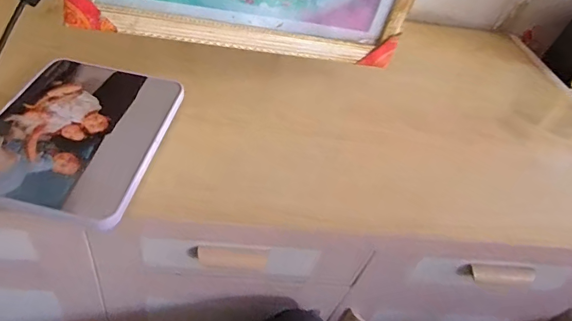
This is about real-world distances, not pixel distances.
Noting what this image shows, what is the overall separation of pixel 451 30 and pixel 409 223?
0.55 m

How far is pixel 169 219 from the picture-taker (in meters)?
0.53

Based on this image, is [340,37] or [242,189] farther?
[340,37]

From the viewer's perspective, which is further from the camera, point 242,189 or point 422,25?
point 422,25

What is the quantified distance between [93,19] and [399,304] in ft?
2.10

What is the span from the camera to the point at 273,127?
0.55 metres

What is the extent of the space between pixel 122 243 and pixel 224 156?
0.882 ft

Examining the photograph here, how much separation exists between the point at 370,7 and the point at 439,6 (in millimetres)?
362

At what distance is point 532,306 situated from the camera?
72.6 cm

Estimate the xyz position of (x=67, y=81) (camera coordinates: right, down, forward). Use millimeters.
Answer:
(-300, -109, 519)

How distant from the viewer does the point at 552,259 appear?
58.7cm

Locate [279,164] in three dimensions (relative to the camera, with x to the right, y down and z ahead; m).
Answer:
(-0.010, 0.005, 0.531)

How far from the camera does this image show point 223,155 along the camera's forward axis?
54.0 cm

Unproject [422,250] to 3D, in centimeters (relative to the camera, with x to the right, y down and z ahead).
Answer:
(17.9, 11.9, 56.5)

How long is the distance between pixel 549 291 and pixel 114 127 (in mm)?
693

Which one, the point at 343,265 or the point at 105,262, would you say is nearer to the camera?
the point at 343,265

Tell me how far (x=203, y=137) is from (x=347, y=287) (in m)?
0.32

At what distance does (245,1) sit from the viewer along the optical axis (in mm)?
523

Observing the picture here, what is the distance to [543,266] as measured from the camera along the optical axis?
61.1 cm

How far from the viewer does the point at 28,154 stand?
423 millimetres

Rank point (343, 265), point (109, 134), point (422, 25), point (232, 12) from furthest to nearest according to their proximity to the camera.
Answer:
1. point (422, 25)
2. point (343, 265)
3. point (232, 12)
4. point (109, 134)

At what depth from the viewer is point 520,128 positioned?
0.84 m

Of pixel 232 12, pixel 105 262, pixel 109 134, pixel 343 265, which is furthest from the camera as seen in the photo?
pixel 105 262
